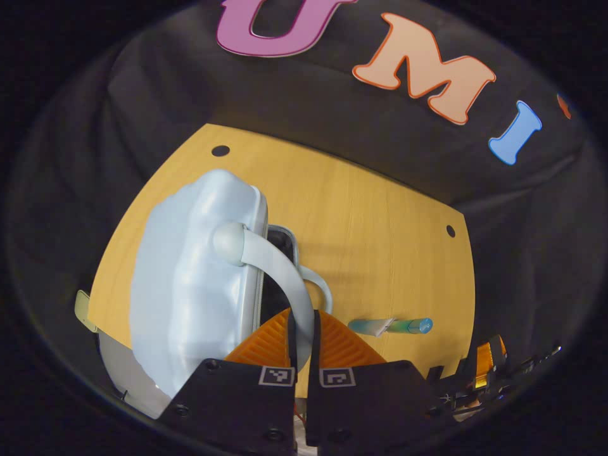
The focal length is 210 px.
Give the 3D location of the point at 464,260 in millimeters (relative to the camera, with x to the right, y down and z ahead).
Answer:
(619, 140, 593)

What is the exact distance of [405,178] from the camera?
0.638m

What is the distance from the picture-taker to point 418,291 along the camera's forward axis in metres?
0.479

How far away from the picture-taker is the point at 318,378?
0.202 feet

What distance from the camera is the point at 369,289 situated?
17.51 inches

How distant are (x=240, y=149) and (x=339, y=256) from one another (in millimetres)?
458

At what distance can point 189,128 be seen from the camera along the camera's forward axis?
605 millimetres

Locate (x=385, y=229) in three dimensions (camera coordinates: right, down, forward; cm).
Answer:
(23.3, 0.5, 54.7)

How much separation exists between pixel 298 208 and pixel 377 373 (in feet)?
1.537

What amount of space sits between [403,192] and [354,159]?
22.1 centimetres

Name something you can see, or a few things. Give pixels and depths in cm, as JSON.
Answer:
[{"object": "light wooden table", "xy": [371, 241], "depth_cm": 51.5}]

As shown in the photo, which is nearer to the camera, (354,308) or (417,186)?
(354,308)

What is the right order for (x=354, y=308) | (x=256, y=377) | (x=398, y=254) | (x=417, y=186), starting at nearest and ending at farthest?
(x=256, y=377) < (x=354, y=308) < (x=398, y=254) < (x=417, y=186)

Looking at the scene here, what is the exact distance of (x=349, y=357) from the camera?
81 millimetres

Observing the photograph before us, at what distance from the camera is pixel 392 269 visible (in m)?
0.488

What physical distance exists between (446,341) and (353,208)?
0.575 meters

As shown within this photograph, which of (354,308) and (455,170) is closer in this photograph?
(354,308)

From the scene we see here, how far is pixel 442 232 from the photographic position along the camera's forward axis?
621 millimetres
